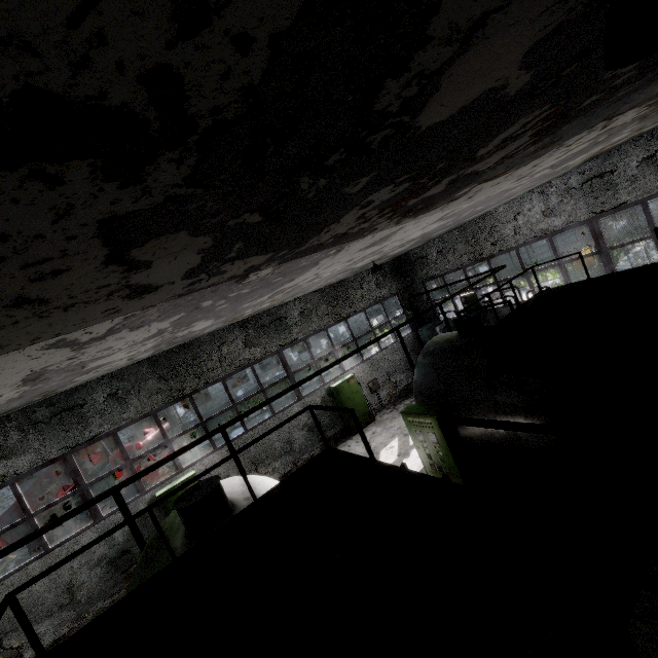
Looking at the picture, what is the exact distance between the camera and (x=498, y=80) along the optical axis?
2107 mm

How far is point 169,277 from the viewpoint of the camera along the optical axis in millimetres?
3221

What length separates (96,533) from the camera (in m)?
10.4

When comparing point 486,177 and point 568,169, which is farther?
point 568,169

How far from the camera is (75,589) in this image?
999 cm

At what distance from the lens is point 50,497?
16.1m

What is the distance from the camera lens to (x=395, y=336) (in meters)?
18.1

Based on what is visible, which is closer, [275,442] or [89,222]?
[89,222]

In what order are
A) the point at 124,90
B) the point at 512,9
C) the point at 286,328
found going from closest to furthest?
1. the point at 124,90
2. the point at 512,9
3. the point at 286,328

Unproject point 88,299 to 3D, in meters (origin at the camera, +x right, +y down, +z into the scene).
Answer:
(-2.08, -0.25, 2.85)

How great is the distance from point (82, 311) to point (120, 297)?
1.11 ft

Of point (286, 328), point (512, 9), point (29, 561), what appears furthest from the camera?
point (286, 328)

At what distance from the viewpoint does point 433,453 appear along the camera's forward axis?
8.78m

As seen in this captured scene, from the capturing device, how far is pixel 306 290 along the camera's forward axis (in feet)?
44.4

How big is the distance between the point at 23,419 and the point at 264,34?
13273mm

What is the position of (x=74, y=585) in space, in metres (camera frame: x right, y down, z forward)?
(-7.73, 7.79, 9.99)

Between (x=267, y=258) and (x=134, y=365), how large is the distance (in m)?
9.81

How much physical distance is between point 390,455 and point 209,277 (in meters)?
10.5

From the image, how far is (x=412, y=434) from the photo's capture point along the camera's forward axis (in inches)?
360

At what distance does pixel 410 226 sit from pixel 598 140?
14.0 ft

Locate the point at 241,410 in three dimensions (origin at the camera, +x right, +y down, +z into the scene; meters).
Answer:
(-8.37, 7.78, 31.33)

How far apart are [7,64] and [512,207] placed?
15639mm

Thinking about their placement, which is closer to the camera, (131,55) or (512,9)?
(131,55)
